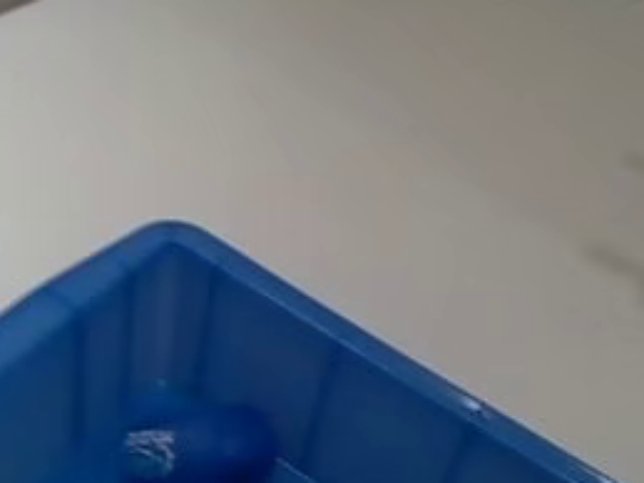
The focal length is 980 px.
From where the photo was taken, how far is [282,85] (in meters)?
0.51

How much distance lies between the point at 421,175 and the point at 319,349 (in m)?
0.20

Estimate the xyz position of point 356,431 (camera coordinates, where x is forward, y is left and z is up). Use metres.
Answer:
(0.299, -0.011, -0.058)

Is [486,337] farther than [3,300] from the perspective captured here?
Yes

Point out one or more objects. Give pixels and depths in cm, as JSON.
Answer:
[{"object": "rounded blue toy", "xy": [192, 461], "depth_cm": 28.3}]

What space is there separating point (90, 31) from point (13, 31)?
0.128 feet

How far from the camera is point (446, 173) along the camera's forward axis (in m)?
0.48

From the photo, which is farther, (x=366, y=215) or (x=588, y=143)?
(x=588, y=143)

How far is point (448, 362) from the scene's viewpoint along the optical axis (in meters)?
0.39

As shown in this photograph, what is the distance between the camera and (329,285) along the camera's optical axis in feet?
1.33

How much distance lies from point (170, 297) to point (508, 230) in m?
0.20

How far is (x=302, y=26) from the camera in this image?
565 mm

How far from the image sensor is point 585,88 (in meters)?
0.57

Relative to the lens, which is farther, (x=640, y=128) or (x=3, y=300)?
(x=640, y=128)

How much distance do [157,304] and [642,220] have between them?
10.78 inches

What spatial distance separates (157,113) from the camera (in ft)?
1.55

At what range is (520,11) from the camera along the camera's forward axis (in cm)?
63.1

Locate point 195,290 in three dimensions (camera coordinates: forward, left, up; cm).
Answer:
(30.9, 4.0, -1.5)
